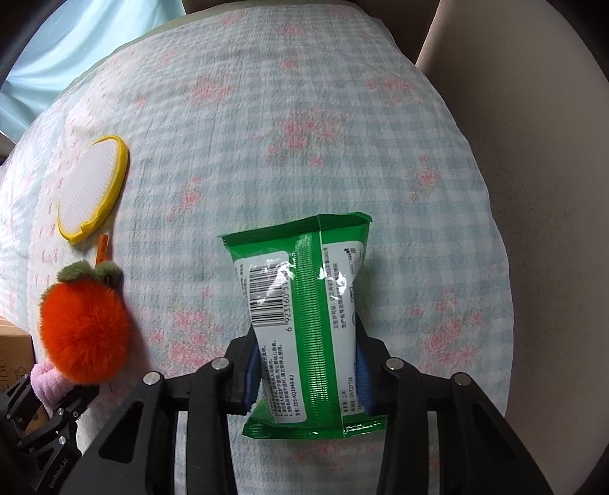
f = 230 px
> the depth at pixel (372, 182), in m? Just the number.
0.137
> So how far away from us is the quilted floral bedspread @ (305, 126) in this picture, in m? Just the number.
0.146
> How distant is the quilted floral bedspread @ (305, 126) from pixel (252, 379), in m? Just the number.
0.156
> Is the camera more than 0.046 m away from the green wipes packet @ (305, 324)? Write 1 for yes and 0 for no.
1
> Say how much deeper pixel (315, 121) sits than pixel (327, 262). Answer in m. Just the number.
0.049
